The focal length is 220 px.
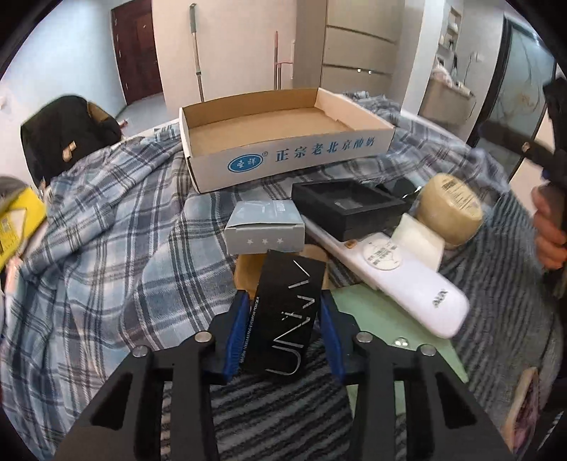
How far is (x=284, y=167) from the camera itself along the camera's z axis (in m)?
0.200

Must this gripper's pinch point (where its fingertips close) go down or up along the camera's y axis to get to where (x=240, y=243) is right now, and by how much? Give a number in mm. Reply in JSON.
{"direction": "up", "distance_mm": 32}

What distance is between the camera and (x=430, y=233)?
0.162 metres

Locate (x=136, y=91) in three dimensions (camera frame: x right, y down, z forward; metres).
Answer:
(-2.653, -2.661, 2.555)

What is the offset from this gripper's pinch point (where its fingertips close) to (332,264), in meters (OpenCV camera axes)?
(0.037, -0.016, 0.029)

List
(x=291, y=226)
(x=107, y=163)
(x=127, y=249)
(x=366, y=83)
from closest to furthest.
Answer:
1. (x=291, y=226)
2. (x=127, y=249)
3. (x=107, y=163)
4. (x=366, y=83)

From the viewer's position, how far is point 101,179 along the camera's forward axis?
20.4 cm

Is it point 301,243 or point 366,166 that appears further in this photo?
point 366,166

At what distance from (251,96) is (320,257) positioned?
28.8cm

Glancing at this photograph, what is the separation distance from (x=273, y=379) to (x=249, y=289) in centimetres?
5.7

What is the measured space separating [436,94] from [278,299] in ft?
6.968

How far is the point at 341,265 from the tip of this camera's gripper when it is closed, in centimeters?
5.4

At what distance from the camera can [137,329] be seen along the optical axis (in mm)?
115

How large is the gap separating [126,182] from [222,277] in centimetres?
18.6

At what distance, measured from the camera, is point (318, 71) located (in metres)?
0.968

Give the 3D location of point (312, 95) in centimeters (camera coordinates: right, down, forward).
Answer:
(5.1, -25.5, 32.4)

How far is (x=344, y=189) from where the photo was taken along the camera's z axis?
19.5 centimetres

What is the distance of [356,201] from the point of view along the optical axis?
0.187 meters

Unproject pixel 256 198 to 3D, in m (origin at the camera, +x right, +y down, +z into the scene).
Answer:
(-0.025, -0.038, 0.202)

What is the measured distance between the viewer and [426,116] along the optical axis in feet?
4.595

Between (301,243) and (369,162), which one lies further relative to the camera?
(369,162)

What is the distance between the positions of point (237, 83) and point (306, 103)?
1.286m

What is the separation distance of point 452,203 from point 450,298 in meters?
0.095

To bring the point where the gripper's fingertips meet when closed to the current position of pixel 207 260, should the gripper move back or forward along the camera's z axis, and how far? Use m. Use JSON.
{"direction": "forward", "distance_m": 0.032}

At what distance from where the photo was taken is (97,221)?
0.547 ft

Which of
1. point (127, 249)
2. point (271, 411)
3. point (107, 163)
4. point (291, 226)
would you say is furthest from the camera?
point (107, 163)

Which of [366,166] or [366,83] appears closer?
[366,166]
